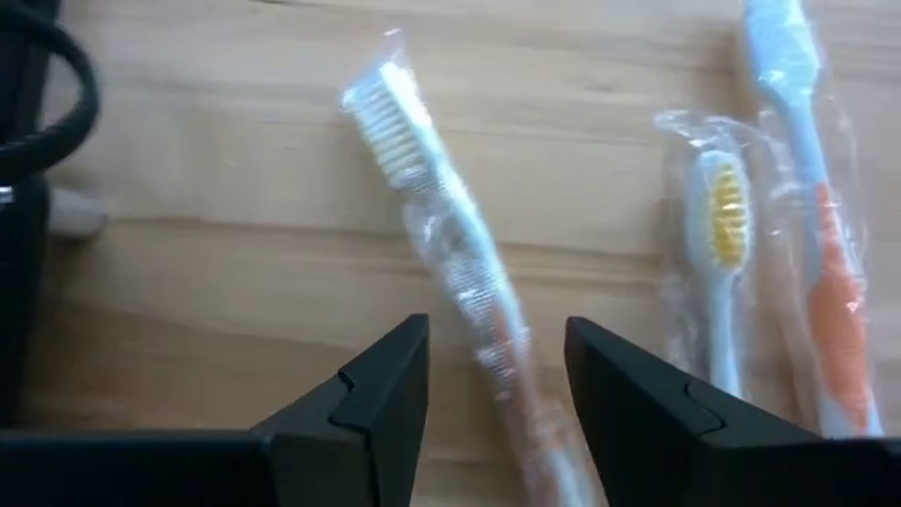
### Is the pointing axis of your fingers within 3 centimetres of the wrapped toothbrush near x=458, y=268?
Yep.

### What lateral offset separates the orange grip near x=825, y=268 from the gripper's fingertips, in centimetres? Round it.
8 centimetres to the right.

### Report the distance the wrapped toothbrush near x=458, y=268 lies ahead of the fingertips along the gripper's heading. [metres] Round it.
Approximately 0.01 metres.

